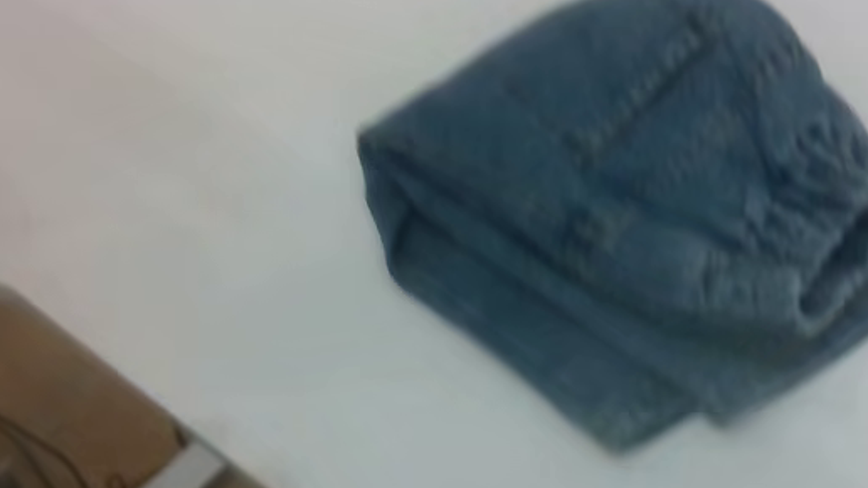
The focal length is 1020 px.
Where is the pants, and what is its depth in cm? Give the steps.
Location: (658, 201)
Edges: (475, 339), (822, 78)
Apparent size = √((822 − 475)² + (339 − 78)²) = 434 px
Real size ≈ 23.0 cm
Depth = focal length × real size / apparent size = 1020 × 23.0 / 434 = 54.1 cm
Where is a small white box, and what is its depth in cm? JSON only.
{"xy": [167, 487], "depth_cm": 50.6}
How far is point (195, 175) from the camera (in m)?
0.60
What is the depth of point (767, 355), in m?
0.51
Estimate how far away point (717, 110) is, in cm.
56.6
